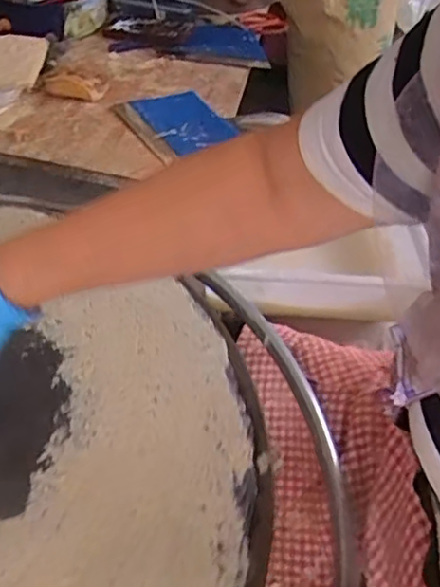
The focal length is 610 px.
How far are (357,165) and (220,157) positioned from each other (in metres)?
0.11

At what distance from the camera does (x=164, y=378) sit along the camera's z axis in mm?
525

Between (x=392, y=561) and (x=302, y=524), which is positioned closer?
(x=392, y=561)

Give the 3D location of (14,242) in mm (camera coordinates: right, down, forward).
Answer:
(-134, -33, 388)

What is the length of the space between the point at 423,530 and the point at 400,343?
0.17m

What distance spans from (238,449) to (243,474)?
0.073 feet

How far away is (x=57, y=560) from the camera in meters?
0.41

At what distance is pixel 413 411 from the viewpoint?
0.33m

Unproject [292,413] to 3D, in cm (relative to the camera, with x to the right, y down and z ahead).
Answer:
(7.6, 12.6, 66.1)

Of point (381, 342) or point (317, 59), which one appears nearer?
point (381, 342)

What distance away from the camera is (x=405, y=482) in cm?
47.8

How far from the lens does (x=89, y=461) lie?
0.46 meters

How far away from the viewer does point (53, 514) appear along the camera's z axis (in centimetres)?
43.2

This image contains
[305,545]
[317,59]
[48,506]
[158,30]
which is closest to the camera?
[48,506]

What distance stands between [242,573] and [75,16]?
898 mm

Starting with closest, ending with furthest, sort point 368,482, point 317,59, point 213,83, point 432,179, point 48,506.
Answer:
point 432,179 < point 48,506 < point 368,482 < point 213,83 < point 317,59

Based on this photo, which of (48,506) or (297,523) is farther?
(297,523)

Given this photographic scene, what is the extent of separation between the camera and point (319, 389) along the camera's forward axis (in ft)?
2.14

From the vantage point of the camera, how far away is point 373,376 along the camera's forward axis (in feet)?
2.09

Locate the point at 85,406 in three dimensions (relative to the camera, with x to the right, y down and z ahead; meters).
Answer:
(-0.109, 0.091, 0.495)

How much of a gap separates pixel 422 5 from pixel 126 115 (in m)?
1.30

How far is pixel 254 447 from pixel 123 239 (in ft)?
0.66

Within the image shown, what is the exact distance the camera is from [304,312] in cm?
94.5
